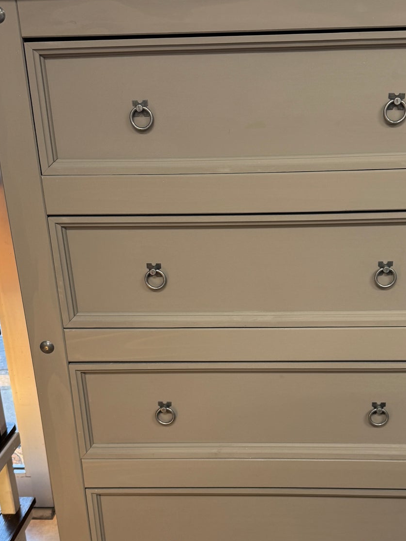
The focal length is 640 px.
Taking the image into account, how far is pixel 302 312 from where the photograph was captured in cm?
114

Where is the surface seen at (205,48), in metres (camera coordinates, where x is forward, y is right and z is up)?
(1.04, 0.01, 0.35)

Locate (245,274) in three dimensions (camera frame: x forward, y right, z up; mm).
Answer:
(1136, 75, -8)

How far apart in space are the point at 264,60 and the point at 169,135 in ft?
0.64

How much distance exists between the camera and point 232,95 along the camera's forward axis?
41.7 inches

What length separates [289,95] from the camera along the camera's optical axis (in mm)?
1048

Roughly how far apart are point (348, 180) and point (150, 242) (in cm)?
36

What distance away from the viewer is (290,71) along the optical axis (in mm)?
1037

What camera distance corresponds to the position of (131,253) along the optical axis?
1.15m

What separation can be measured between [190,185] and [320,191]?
217 mm

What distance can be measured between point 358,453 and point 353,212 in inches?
18.4

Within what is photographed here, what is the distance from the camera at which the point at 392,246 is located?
1.09 meters

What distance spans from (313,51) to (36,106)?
17.9 inches

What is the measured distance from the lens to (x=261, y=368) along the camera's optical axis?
1175 mm

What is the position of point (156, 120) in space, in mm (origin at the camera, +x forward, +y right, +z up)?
(1086, -74, 245)

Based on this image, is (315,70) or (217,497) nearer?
(315,70)

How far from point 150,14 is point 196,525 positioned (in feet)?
3.13

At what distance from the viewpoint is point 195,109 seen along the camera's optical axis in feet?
3.52

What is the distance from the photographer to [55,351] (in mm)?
1210

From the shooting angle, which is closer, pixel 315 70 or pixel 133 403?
pixel 315 70
